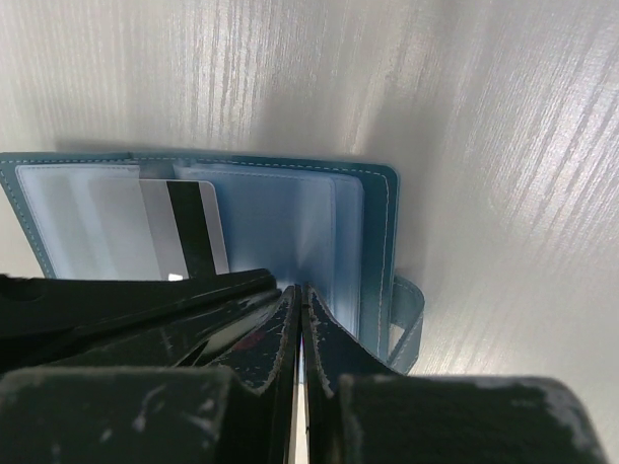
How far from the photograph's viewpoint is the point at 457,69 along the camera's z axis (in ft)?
0.35

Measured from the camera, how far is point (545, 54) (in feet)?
0.33

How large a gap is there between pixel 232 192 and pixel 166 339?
2.34 inches

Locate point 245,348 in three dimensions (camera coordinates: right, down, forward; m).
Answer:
(-0.014, 0.026, 0.087)

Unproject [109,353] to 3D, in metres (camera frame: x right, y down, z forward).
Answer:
(-0.044, 0.027, 0.087)

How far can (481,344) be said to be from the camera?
0.459 feet

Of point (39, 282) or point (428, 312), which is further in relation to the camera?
point (428, 312)

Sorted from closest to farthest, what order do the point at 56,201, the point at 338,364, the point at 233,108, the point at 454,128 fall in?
the point at 338,364
the point at 454,128
the point at 233,108
the point at 56,201

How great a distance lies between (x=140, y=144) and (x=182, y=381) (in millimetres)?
139

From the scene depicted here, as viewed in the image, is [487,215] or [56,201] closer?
[487,215]

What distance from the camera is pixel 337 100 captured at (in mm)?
121

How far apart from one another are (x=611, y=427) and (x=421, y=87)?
135 mm

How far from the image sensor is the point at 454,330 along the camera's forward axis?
14.1cm

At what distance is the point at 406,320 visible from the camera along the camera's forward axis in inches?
5.59

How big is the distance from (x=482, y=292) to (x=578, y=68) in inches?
2.76

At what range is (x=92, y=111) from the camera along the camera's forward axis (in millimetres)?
154

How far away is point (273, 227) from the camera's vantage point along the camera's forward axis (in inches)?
5.55

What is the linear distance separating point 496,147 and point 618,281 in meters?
0.06

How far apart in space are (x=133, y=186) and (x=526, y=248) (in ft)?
0.44

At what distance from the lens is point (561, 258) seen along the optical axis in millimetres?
118

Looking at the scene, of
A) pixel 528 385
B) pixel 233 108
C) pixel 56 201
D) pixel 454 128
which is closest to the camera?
pixel 528 385

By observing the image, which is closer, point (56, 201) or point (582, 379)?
point (582, 379)

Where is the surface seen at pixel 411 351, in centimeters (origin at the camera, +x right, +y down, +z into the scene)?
(3.9, 4.5, 14.9)
